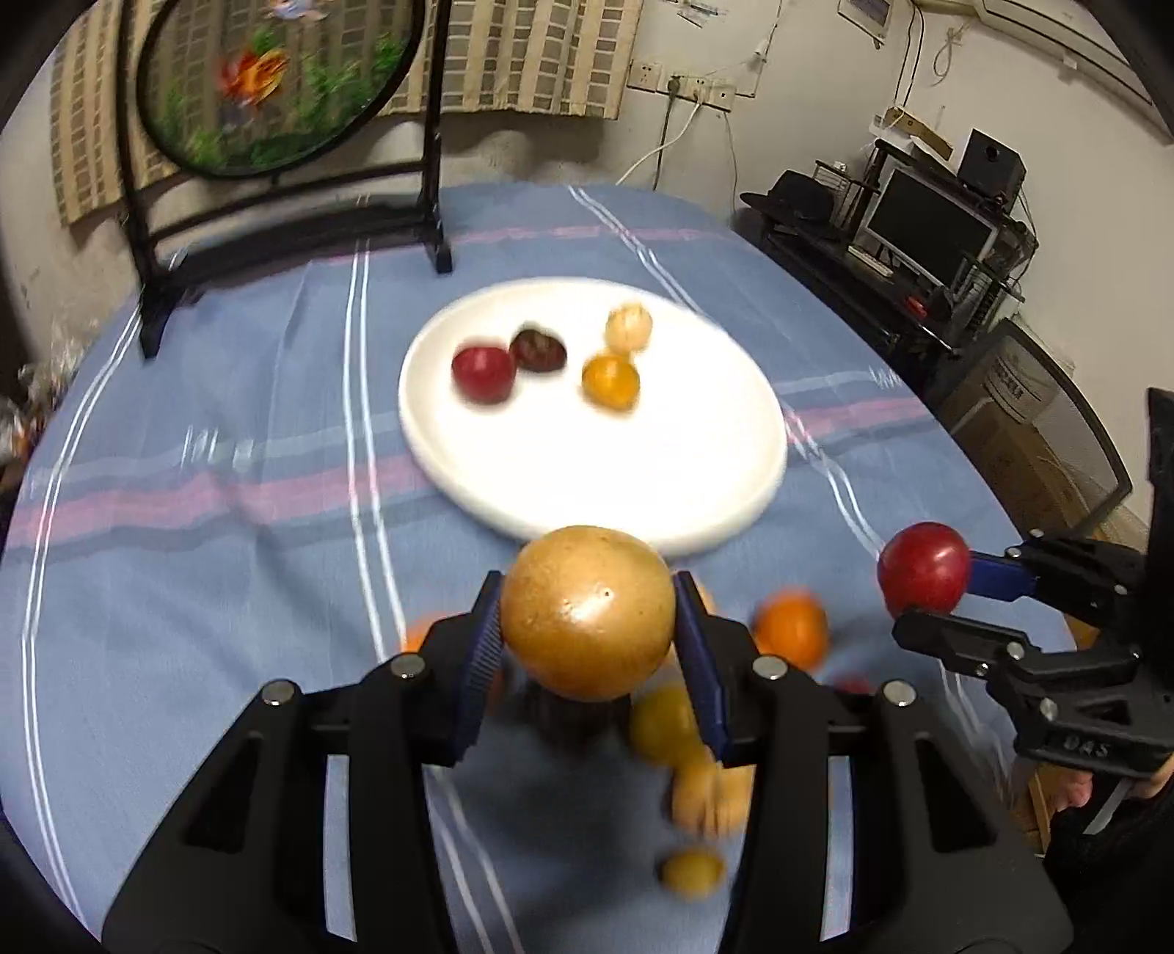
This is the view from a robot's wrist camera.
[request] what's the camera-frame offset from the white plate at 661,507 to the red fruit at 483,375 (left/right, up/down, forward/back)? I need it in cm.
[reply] Left 10.8 cm; up 8.1 cm; forward 0.3 cm
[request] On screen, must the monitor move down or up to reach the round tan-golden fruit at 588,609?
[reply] Down
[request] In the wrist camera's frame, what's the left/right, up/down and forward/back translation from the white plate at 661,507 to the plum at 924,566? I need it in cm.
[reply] Right 7.4 cm; down 1.0 cm; back 14.4 cm
